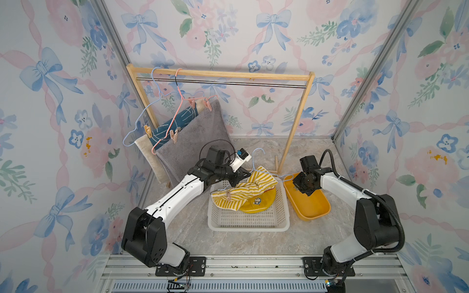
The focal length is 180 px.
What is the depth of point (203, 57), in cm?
87.3
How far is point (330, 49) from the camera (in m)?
0.85
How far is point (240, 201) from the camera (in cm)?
86.2
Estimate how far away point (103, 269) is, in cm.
75.3
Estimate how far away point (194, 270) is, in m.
0.74
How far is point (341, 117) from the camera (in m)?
1.14
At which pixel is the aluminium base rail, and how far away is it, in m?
(247, 274), 0.748 m
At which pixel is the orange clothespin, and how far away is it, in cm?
(147, 129), 66.6 cm
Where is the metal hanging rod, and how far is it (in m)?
(144, 78), 0.632 m
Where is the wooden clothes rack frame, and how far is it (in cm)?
(132, 69), 60.3 cm
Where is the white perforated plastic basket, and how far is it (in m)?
(276, 217), 0.875 m
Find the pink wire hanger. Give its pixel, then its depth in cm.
(166, 136), 65.5 cm
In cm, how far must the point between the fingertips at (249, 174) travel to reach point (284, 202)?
21.5
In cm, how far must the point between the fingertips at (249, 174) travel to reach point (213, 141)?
23.4
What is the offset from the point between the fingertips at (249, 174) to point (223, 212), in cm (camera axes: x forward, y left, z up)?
10.1, 12.0, -19.7
